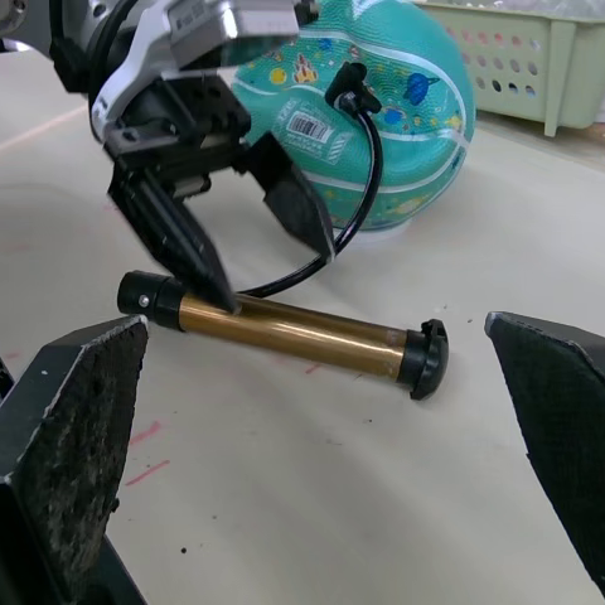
[request] Horizontal position check: is the barcode label right or left of the black fitting in the image?
[reply] left
[request] In terms of width, is the black fitting larger than 0.01 m?
[reply] yes
[request] Within the camera frame, is the black fitting situated up or down from the barcode label?
[reply] down
